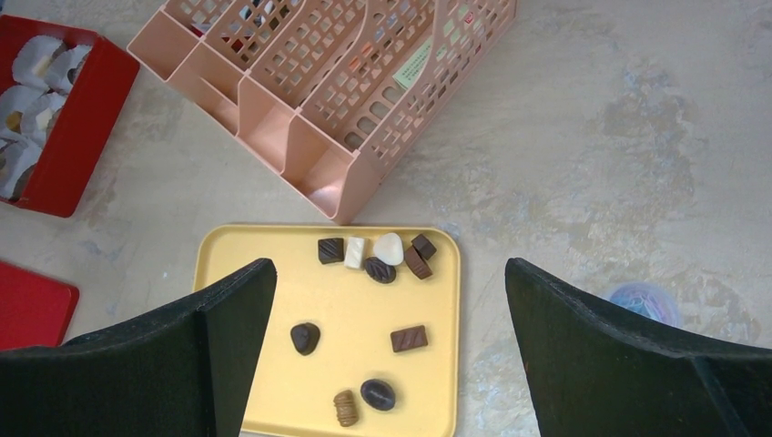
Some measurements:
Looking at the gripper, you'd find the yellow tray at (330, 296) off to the left in this shot.
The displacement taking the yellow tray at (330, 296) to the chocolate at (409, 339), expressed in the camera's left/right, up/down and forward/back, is 84 mm to the right, 35 mm down and 39 mm back.
